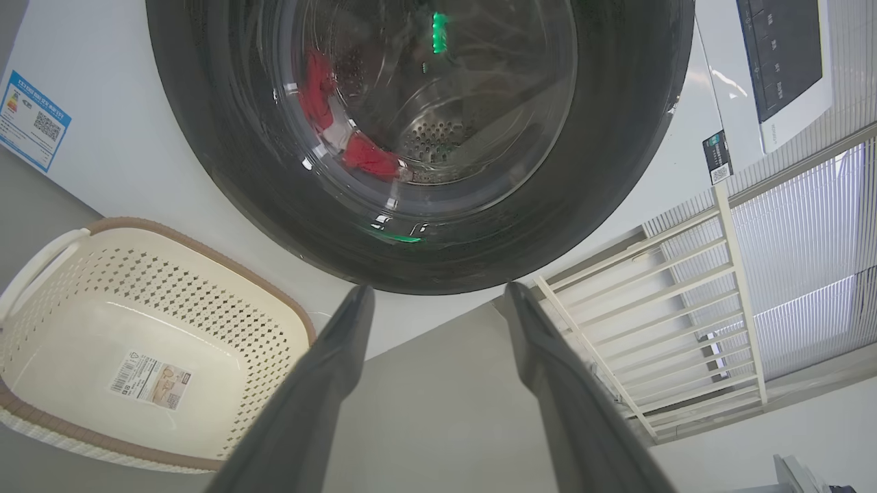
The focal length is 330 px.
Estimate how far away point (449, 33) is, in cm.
34.5
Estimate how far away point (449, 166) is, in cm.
43.8
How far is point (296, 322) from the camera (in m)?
0.492
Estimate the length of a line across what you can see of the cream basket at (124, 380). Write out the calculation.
Physical span ~ 23.9 cm
Edges: (87, 455), (195, 241)
Span in the image = sqrt((195 - 87)**2 + (455 - 241)**2) = 240 px
